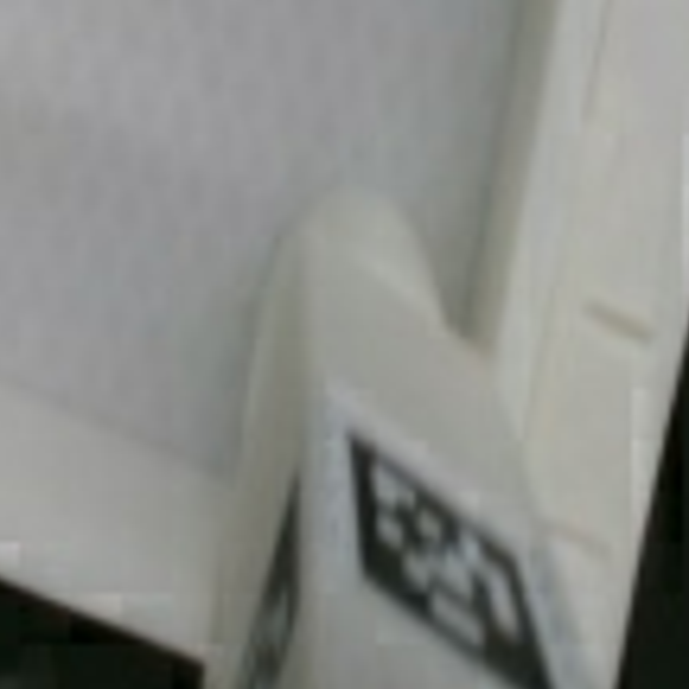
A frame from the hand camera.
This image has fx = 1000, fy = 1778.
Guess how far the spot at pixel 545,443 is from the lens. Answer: 15.5cm
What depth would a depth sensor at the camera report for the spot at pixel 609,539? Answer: 15.8cm
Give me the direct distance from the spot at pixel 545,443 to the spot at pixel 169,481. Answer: 6.5cm
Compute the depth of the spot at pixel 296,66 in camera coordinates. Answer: 17.2cm
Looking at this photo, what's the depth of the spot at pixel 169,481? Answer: 17.7cm
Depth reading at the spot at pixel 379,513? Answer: 8.3cm
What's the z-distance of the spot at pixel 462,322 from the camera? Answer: 17.9cm
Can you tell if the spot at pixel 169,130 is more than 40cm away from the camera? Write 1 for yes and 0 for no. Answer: 0
